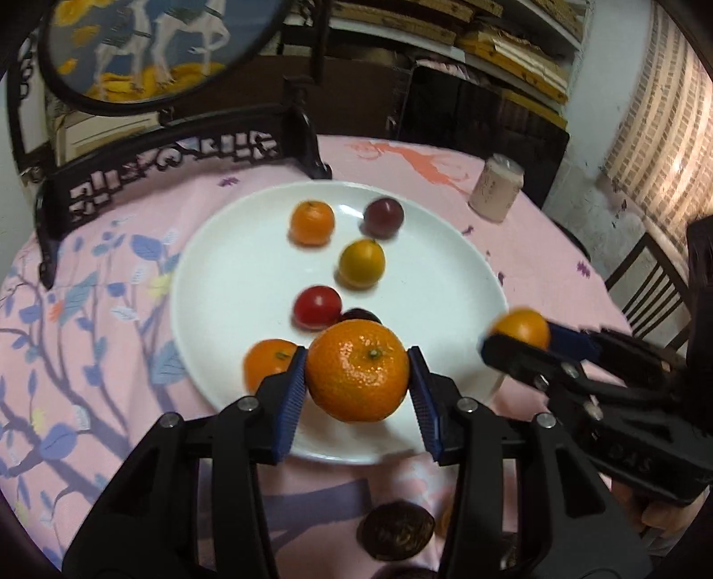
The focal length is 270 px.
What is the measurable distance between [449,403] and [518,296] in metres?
0.239

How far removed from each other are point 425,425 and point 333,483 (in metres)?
0.089

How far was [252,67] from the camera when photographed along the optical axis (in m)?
0.702

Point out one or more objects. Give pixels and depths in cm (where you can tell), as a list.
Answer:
- yellow fruit (361,263): 20.4 cm
- dark wrinkled fruit (397,530)
- red tomato (317,306): 17.3 cm
- white plate (446,285): 24.7 cm
- mandarin (357,372): 9.8 cm
- dark plum (383,217): 25.4 cm

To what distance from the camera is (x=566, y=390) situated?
0.260 ft

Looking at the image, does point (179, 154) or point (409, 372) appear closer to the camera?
point (409, 372)

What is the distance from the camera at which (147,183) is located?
0.884 feet

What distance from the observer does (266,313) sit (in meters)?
0.192

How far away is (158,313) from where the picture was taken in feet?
0.558

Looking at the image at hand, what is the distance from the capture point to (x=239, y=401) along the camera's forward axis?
7.7 cm

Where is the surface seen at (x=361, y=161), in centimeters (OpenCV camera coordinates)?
(0.7, -19.7, 41.4)

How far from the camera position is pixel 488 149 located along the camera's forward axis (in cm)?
104.4

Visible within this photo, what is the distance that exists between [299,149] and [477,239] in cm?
26.4

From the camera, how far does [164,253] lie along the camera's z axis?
8.36 inches

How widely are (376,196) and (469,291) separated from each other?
0.138 m

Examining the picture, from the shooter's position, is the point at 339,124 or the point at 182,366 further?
the point at 339,124

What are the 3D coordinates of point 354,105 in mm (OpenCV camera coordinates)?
(-7, -680, 897)

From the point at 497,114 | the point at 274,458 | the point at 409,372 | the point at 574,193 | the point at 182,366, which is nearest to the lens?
the point at 274,458
